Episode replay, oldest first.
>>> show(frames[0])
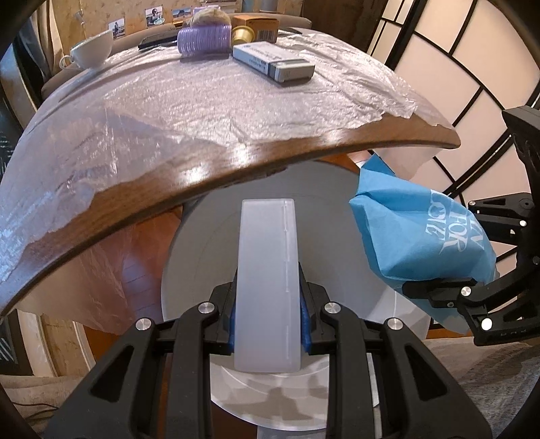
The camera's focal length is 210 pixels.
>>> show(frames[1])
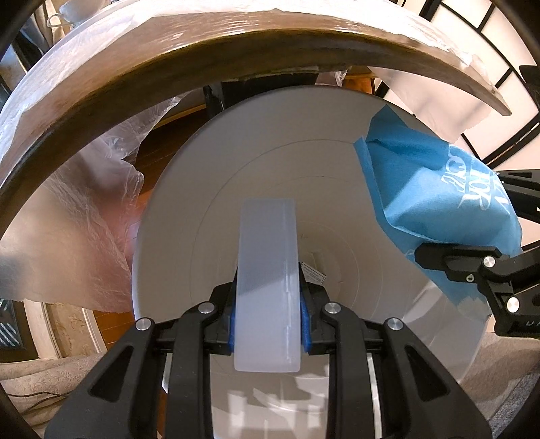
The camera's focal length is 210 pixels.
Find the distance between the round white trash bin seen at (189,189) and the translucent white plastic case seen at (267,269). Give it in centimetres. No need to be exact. Roughly 6 centimetres in a straight line.
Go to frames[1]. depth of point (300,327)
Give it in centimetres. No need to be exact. Approximately 7 centimetres.
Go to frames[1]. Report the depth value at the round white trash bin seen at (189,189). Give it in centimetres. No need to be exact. Close to 11 centimetres.
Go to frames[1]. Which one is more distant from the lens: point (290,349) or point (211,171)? Point (211,171) lies farther out.
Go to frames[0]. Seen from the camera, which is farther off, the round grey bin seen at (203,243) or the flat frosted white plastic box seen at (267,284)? The round grey bin is farther.
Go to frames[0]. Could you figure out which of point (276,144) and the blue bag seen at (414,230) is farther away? Probably point (276,144).
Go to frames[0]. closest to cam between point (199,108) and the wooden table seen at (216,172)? The wooden table seen at (216,172) is nearer.
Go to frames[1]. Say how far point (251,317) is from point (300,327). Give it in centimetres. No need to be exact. Roughly 2 centimetres in a straight line.
